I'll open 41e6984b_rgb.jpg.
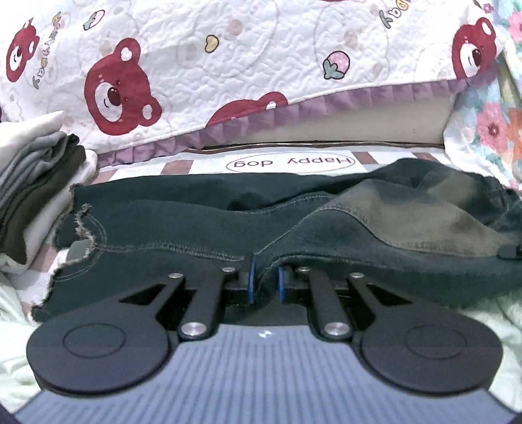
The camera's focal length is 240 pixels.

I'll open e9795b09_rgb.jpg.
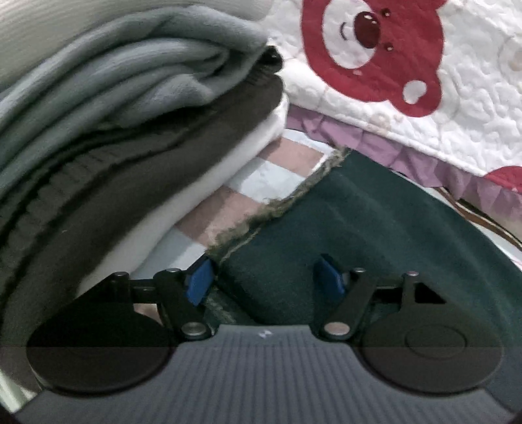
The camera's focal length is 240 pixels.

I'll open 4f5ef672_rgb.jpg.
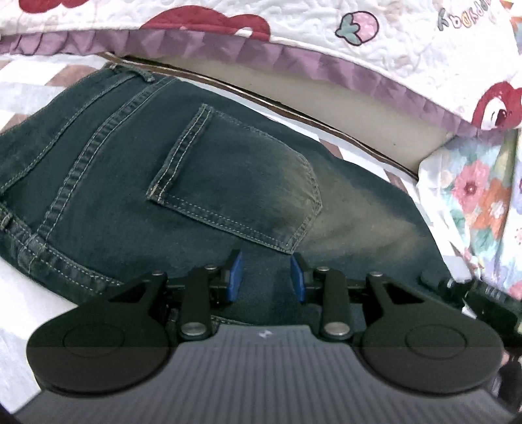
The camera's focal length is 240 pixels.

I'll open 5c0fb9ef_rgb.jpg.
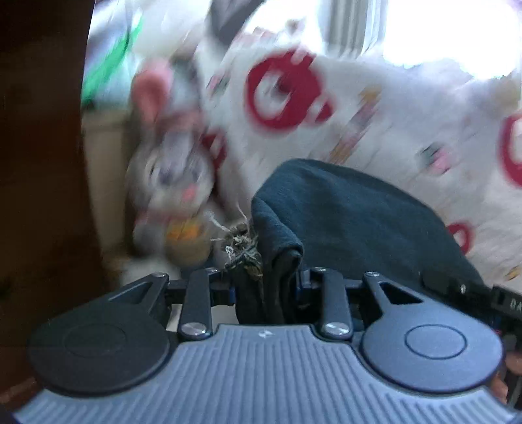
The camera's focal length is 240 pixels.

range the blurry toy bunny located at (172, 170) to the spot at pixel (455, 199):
0.545 metres
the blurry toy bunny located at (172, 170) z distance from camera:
0.415 metres
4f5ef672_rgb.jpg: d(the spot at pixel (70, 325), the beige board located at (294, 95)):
0.429 metres
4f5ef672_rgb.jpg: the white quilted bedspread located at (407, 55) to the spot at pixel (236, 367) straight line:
0.482 metres
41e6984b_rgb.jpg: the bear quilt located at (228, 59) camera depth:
0.464 metres
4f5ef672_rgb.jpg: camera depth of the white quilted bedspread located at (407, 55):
0.319 metres
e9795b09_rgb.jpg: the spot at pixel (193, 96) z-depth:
0.137 metres
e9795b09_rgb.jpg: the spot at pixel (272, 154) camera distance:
0.289 metres
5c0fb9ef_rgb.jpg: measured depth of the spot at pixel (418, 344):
0.048 metres
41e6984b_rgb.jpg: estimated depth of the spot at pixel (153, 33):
0.409 metres
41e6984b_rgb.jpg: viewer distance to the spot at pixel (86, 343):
0.045 metres
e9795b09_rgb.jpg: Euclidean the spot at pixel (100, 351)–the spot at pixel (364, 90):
0.365 metres
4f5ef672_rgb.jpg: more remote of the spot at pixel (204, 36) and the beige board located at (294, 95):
The beige board located at (294, 95)
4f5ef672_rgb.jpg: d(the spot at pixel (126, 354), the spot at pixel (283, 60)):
0.393 metres
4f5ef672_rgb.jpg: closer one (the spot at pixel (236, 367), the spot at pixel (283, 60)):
The spot at pixel (236, 367)
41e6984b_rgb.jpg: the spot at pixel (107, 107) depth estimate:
0.493 metres
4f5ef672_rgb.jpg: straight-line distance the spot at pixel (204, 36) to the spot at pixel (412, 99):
0.383 metres
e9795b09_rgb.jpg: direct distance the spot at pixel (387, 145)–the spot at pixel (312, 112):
0.117 metres
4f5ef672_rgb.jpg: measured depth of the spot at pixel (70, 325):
0.048 metres
